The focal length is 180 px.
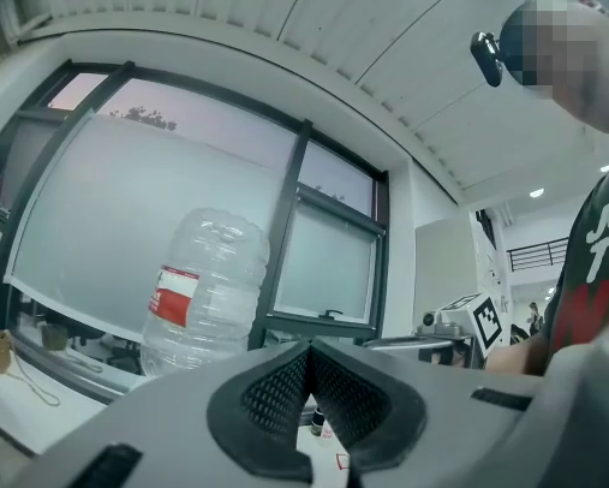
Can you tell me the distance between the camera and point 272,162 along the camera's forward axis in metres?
1.212

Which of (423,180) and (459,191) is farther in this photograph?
(459,191)

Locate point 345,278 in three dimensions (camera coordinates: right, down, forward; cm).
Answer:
(29.0, 24.2, 125.4)

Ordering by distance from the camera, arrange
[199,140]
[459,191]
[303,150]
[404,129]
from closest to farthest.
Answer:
[199,140] < [303,150] < [404,129] < [459,191]

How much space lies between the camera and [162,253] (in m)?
0.807

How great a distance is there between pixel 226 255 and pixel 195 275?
0.241 feet

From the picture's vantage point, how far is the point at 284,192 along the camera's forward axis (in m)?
1.113

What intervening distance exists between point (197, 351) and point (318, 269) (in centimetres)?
95.1

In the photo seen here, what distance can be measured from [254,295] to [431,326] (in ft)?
1.160

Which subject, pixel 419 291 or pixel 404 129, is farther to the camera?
pixel 404 129

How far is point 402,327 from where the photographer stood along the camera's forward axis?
1040 mm

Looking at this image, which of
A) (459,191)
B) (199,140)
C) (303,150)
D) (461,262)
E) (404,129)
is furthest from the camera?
(459,191)

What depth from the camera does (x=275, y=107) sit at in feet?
4.225

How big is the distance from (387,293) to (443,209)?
1.171 meters

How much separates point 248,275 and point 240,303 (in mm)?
61

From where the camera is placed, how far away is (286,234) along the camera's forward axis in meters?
1.075

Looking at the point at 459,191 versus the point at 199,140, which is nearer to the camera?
the point at 199,140

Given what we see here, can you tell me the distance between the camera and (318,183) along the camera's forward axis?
1.345 metres

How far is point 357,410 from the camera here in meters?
0.061

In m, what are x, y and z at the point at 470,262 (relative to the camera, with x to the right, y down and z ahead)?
(0.931, 0.092, 0.809)

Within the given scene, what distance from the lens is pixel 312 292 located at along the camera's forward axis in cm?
112.2

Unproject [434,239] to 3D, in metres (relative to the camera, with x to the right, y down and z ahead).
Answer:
(0.866, -0.038, 1.067)

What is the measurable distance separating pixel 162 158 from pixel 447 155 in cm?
249.7
